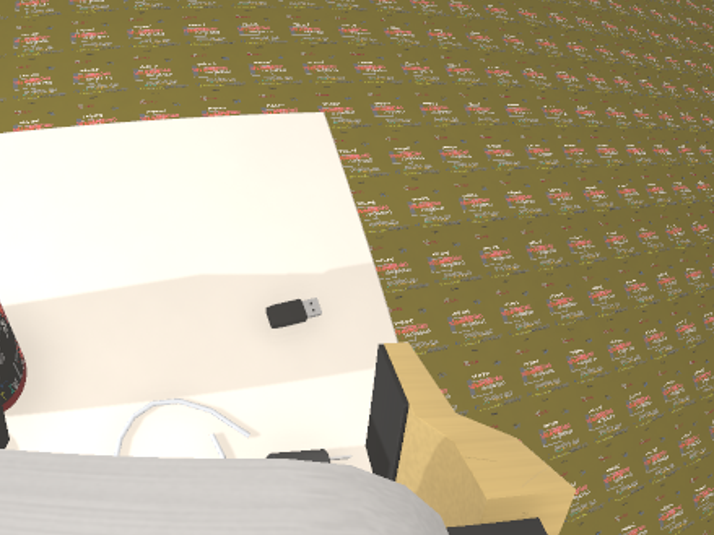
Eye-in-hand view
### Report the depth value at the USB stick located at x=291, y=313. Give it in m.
0.42 meters

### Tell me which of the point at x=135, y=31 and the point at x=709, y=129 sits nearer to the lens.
the point at x=135, y=31

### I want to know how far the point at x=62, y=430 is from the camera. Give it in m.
0.34 meters

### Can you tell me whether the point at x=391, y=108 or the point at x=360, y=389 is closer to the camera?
the point at x=360, y=389

